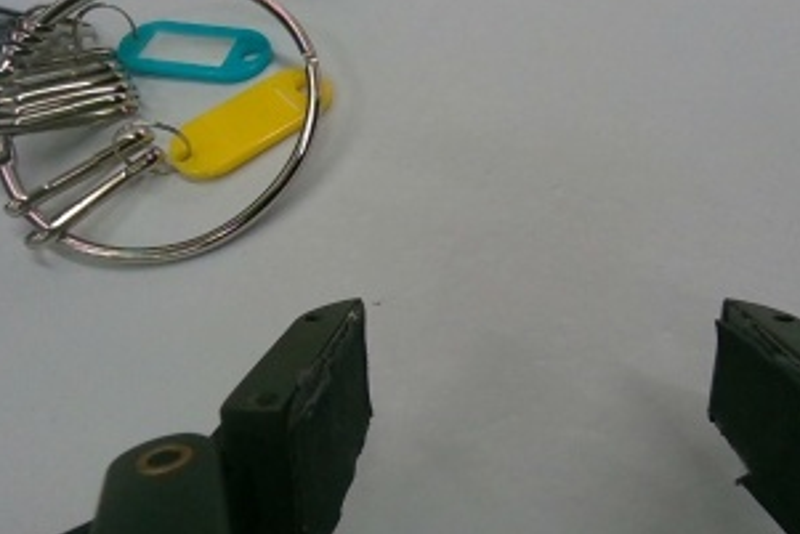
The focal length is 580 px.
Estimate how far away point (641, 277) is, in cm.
13.3
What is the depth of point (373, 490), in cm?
11.4
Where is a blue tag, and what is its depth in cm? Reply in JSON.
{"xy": [245, 59], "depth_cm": 17.3}
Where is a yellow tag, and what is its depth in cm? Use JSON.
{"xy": [232, 134], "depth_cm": 15.6}
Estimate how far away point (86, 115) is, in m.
0.157
